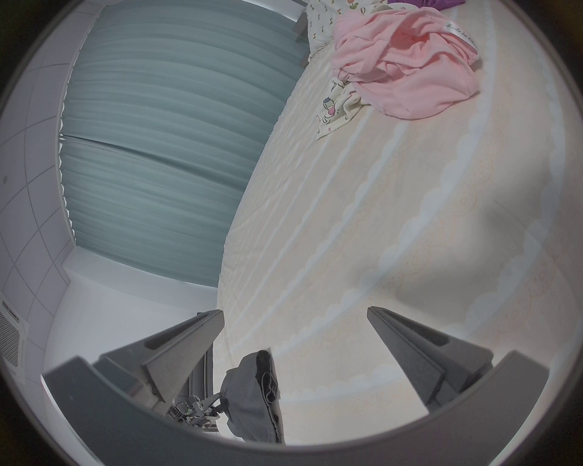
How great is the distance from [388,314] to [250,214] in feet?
2.229

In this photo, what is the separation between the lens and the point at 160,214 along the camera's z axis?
142.3cm

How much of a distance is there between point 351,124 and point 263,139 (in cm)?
128.4

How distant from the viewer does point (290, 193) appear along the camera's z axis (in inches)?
13.74

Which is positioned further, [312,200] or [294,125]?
[294,125]

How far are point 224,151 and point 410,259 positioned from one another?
1528mm

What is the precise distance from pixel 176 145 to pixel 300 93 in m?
1.186

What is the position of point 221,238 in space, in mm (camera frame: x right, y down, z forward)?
(-843, 60, 1819)

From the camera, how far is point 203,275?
209.8cm

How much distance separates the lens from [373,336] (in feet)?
0.361

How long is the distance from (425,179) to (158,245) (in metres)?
2.360

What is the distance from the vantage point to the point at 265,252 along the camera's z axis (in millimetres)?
383

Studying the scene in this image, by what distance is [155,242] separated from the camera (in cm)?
159.3

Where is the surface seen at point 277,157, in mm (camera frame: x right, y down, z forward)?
(-53, -294, 569)

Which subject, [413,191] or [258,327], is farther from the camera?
[258,327]

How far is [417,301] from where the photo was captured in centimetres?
9.0

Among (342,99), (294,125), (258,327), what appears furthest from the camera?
(294,125)

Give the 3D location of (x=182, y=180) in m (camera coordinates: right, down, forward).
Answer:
(-1.049, -0.517, 1.292)

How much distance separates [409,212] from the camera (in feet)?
0.373

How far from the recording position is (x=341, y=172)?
208mm

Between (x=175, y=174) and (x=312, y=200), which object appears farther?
(x=175, y=174)

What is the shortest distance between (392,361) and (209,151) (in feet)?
5.288

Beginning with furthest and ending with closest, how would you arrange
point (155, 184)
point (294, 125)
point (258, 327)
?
point (155, 184) → point (294, 125) → point (258, 327)
